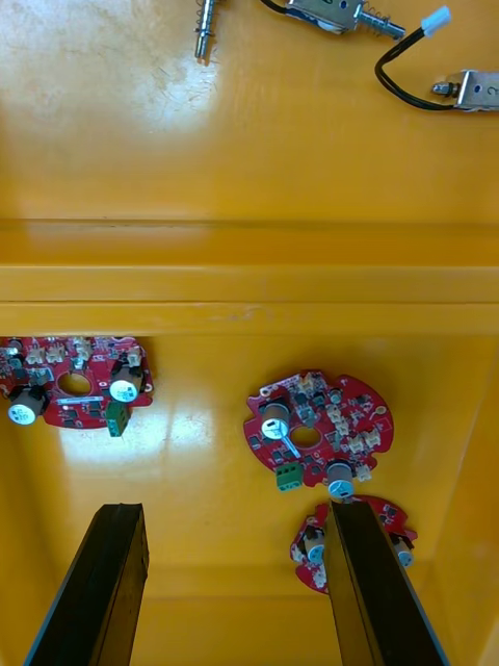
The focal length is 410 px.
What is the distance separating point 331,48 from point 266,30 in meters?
0.03

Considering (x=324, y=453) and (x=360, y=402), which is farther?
(x=324, y=453)

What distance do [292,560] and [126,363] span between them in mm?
194

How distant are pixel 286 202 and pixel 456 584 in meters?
0.29

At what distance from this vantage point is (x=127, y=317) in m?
0.16

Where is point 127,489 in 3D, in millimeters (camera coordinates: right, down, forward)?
(-78, 116, 284)

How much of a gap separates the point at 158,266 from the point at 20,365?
12.5 cm

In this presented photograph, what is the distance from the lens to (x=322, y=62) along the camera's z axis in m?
0.18

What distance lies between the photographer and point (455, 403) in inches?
10.17

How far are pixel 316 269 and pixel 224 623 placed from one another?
310mm

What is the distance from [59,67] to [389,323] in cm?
18.3

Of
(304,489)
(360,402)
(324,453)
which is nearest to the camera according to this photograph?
(360,402)

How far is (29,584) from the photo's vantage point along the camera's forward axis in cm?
29.1

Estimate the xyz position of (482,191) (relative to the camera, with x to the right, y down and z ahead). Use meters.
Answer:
(0.125, -0.067, 0.207)

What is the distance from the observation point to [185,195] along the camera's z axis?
206 mm

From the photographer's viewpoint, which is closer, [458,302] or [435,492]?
[458,302]

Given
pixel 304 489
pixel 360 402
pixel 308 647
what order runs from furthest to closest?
pixel 308 647
pixel 304 489
pixel 360 402

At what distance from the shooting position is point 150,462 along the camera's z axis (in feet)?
0.90

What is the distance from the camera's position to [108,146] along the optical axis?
19.6 cm

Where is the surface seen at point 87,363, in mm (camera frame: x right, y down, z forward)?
(-86, 23, 231)

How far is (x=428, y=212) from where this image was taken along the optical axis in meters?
0.21

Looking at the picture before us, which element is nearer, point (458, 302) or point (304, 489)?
point (458, 302)

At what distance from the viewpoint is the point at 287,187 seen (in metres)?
0.20
